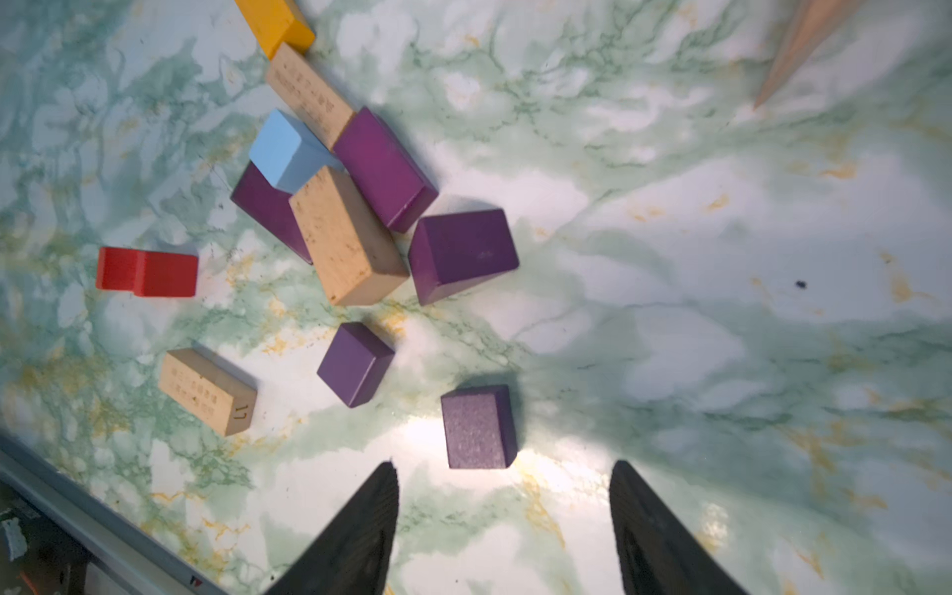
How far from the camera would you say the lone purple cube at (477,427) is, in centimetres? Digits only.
14.6

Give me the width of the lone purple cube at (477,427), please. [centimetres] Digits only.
3.2

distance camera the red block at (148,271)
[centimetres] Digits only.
21.2

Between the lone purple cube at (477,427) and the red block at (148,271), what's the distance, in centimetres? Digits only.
23.4

